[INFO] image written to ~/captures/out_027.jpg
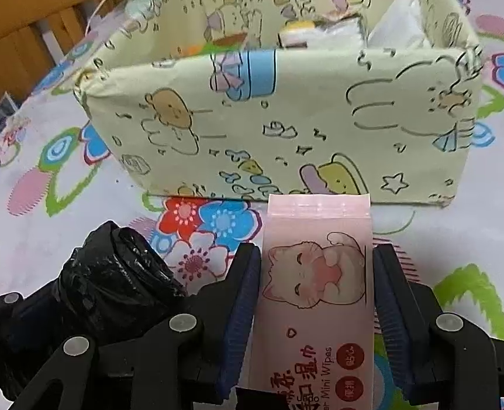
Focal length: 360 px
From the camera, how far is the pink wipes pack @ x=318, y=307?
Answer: Around 11.4 cm.
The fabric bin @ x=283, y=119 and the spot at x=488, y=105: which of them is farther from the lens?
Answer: That's the spot at x=488, y=105.
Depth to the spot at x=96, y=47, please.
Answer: Maybe 46.1 cm.
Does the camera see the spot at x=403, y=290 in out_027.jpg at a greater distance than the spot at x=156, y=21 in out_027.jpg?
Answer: Nope.
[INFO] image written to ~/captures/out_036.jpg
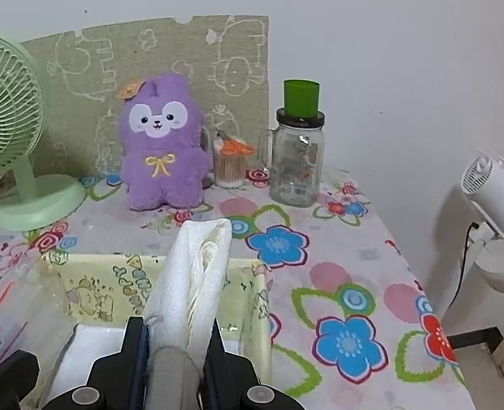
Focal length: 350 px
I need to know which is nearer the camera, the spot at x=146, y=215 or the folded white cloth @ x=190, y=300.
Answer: Should be the folded white cloth @ x=190, y=300.
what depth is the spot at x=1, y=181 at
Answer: Around 60.0 cm.
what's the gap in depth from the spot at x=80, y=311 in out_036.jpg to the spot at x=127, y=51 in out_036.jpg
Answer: It's 23.7 cm farther away.
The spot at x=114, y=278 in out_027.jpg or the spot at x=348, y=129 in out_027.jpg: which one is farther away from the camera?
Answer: The spot at x=348, y=129 in out_027.jpg, by depth.
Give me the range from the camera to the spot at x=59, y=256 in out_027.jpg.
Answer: Close to 23.2 cm.
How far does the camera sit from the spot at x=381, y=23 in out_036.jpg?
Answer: Depth: 55.5 cm.
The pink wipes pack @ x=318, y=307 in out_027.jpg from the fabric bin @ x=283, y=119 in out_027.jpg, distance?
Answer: My estimate is 8.1 cm.
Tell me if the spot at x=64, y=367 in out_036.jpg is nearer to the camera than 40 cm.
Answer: Yep.
